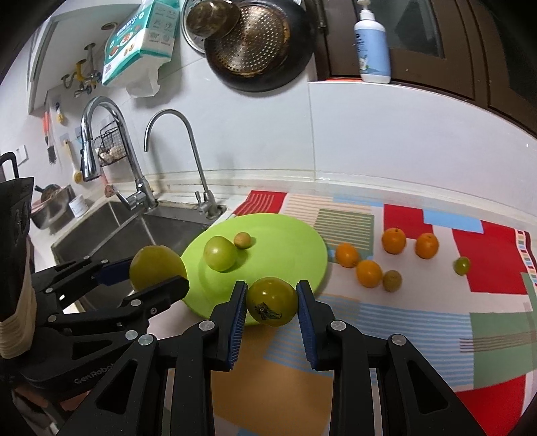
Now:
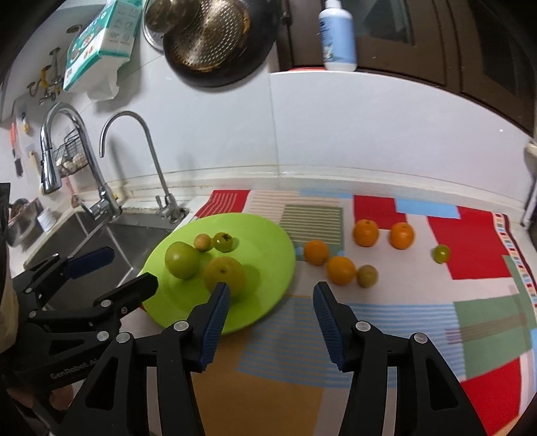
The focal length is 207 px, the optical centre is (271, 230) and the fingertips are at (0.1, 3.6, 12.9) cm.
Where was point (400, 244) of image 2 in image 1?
[424, 253]
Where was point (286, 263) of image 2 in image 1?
[318, 264]
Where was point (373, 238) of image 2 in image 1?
[400, 246]
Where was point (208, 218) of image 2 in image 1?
[245, 217]
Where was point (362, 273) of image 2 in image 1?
[387, 278]
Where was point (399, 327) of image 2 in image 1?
[416, 331]
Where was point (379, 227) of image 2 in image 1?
[407, 236]
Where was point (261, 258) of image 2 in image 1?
[295, 258]
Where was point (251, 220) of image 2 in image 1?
[287, 221]
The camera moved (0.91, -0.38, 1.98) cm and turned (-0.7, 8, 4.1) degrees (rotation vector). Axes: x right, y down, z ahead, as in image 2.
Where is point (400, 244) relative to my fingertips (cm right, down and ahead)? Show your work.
In image 1: (424, 253)
Lens distortion: too large to triangulate
Depth ≈ 25.9 cm
Right of the camera ≈ 18.7 cm
Down from the camera ≈ 2.0 cm
Offset = (right, down, depth) - fingertips = (18.7, 2.0, 25.9) - (0.1, 3.6, 12.9) = (18.6, -1.6, 13.0) cm
Would closing now pinch that exact spot? no
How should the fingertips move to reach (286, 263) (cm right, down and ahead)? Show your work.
In image 1: (318, 264)
Lens distortion: small
Corrected for the turn = (318, 264) rotated by (0.7, -8, -4.1) degrees = (290, 258)
Shift in y = 258 - 263 = -5 px, too small to triangulate
Depth ≈ 25.2 cm
Right of the camera = (x - centre x) × depth / focal length = (286 - 271) × 25.2 / 207 = 1.8 cm
Down from the camera = (y - centre y) × depth / focal length = (263 - 230) × 25.2 / 207 = 4.0 cm
Offset = (right, down, depth) - fingertips = (1.8, 4.0, 25.2) - (0.1, 3.6, 12.9) = (1.7, 0.4, 12.3) cm
Would closing now pinch that exact spot? no
